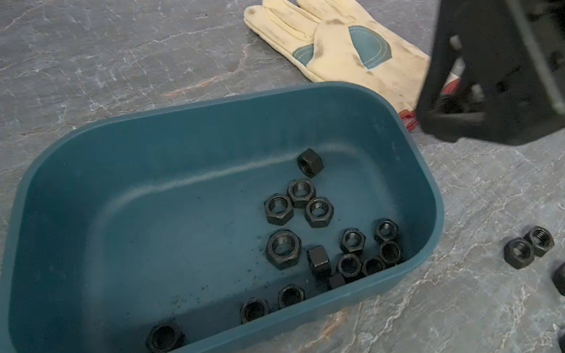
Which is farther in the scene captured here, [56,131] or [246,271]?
[56,131]

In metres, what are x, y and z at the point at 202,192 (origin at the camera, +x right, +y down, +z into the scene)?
(-0.060, 0.012, 0.324)

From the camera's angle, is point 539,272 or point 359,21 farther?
point 359,21

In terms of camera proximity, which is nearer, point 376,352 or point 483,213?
point 376,352

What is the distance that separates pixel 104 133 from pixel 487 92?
0.258m

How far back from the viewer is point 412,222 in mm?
269

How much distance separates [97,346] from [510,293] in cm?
28.5

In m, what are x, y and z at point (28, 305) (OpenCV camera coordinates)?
(-0.126, 0.063, 0.229)

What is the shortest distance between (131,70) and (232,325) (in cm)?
27.7

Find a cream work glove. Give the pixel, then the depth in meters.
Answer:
[349, 43], 0.406 meters

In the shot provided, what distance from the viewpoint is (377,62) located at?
39.9cm

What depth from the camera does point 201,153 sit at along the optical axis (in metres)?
0.319

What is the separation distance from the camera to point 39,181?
0.265 m

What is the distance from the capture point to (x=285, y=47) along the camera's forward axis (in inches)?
16.32

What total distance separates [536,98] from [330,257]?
209mm

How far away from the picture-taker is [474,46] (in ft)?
0.346

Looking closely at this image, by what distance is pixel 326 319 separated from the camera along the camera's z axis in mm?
257

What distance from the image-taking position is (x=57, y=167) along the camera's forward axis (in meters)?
0.276
